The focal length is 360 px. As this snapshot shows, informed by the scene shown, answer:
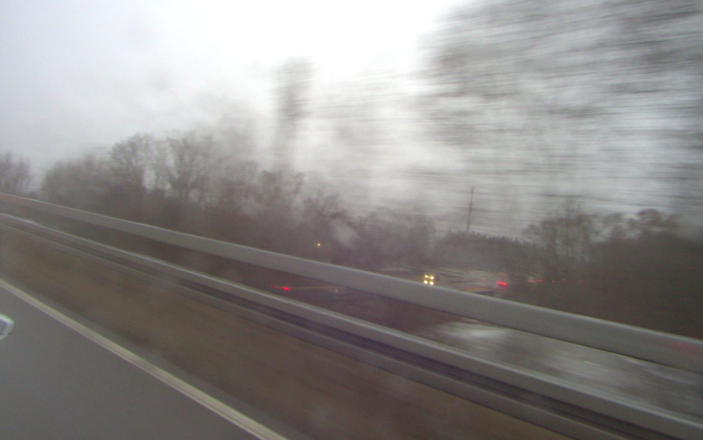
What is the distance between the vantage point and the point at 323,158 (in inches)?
293

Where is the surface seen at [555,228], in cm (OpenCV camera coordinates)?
(305, -2, 545)

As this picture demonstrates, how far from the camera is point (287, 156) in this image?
516 inches

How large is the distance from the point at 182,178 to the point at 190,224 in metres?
3.01

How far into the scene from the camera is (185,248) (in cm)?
480

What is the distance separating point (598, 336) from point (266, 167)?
28.7 ft

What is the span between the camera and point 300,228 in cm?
787

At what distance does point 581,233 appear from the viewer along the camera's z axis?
6.36 metres

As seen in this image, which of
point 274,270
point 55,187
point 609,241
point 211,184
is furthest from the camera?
point 55,187

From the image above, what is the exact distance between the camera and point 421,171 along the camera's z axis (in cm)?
769

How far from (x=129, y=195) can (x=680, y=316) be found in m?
14.3

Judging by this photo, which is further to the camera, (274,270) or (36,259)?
(36,259)

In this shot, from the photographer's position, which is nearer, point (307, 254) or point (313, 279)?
point (313, 279)

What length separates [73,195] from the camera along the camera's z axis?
1348 centimetres

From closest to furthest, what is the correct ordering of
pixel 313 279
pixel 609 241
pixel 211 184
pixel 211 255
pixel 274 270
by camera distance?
1. pixel 313 279
2. pixel 274 270
3. pixel 211 255
4. pixel 609 241
5. pixel 211 184

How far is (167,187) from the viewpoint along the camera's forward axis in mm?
10949

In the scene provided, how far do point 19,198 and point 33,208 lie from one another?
116 centimetres

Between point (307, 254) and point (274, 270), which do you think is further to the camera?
point (307, 254)

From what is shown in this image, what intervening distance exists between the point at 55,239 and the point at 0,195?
4.18 metres

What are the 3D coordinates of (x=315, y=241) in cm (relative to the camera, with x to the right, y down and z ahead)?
(-78, 24, 741)

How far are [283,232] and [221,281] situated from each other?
2.23 m

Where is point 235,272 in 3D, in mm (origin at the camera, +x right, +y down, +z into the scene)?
(-2708, 946, 8336)

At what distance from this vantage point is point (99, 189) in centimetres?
1354
